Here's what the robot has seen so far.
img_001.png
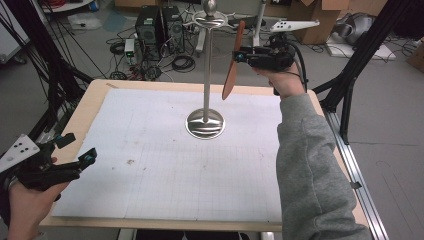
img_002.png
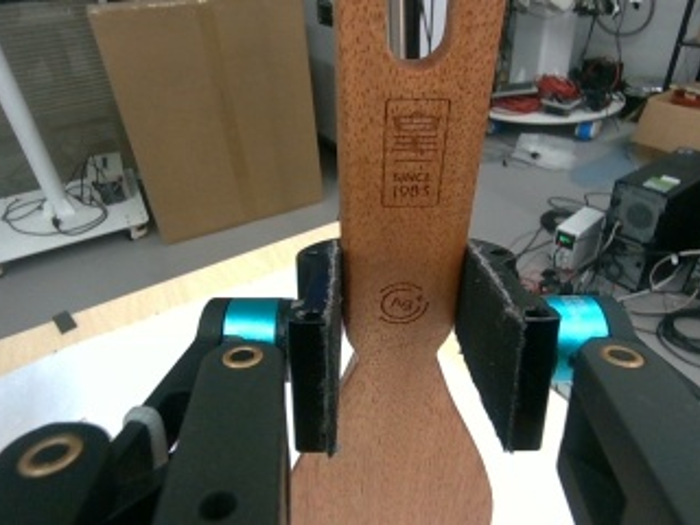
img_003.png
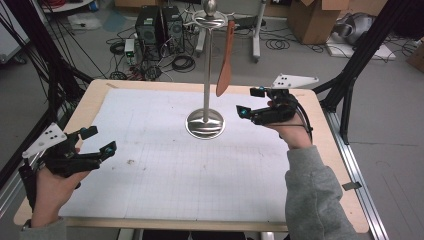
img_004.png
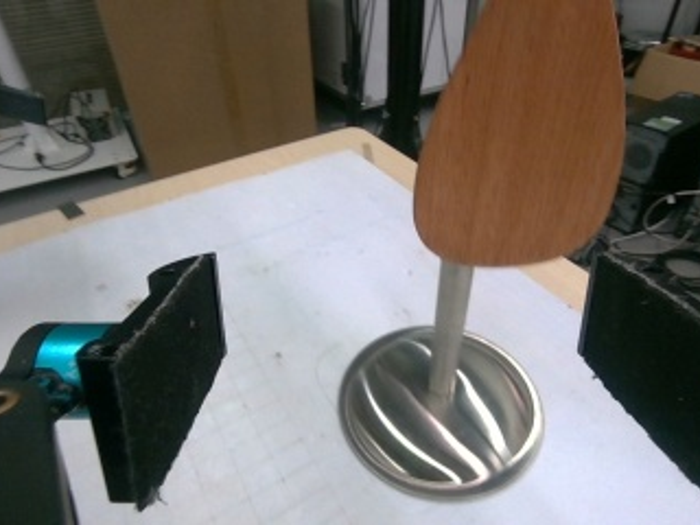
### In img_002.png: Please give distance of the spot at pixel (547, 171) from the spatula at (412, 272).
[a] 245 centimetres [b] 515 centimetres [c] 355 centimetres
[a] 245 centimetres

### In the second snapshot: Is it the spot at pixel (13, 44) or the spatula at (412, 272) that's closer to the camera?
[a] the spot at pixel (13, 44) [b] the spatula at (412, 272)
[b] the spatula at (412, 272)

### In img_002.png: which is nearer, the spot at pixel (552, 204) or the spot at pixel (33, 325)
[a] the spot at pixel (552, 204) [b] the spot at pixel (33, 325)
[b] the spot at pixel (33, 325)

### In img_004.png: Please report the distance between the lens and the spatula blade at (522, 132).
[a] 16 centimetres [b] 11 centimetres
[a] 16 centimetres

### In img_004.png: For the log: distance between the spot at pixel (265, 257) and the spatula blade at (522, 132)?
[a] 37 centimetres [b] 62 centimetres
[a] 37 centimetres

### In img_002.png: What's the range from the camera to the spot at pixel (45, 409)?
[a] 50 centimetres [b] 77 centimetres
[a] 50 centimetres

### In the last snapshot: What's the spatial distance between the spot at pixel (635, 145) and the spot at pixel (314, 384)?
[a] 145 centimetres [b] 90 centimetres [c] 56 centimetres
[a] 145 centimetres

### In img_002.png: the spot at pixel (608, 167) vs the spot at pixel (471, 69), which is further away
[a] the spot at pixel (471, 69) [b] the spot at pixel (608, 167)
[b] the spot at pixel (608, 167)

